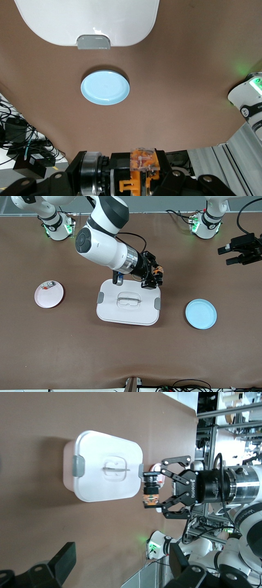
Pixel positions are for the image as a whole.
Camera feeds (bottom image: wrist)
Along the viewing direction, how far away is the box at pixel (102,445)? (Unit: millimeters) Approx. 547 mm.
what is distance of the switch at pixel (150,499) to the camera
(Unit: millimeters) Approx. 311 mm.
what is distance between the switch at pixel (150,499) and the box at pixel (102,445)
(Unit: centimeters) Approx. 32.4 cm.
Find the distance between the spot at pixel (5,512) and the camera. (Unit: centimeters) Approx. 49.6 cm.
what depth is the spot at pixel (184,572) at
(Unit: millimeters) Approx. 103 mm.
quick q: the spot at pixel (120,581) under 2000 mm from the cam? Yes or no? Yes.
